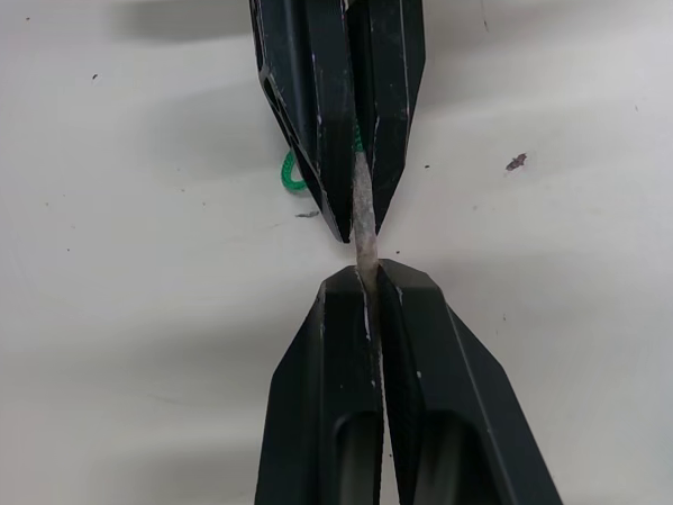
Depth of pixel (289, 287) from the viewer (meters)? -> About 0.115 m from the camera.
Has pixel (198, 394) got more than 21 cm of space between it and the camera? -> no
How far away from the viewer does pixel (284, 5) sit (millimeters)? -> Close to 83 mm.
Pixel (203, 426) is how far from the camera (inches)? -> It's roughly 4.2 in from the lens.
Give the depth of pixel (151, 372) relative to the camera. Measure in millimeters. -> About 109 mm.
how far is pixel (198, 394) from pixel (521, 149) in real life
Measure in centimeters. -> ~11.1 cm
